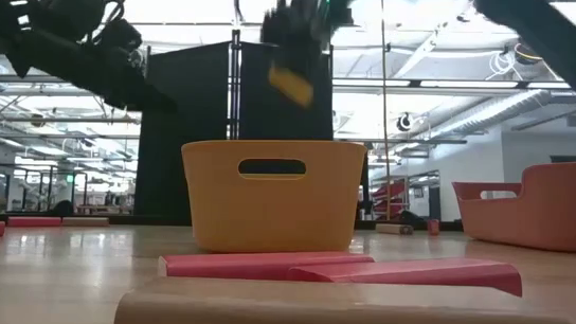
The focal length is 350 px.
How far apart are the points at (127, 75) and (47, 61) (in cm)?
11.0
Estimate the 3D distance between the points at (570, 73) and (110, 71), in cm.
55.6
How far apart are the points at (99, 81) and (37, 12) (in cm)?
15.1
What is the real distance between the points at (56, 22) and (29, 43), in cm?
4.9
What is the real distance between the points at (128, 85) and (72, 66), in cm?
8.3
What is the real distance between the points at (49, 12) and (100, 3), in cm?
7.4
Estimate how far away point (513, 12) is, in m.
0.447
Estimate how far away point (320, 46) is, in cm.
55.7
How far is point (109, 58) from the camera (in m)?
0.410
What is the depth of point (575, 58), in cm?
41.1
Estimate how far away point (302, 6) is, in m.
0.520
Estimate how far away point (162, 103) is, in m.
0.490
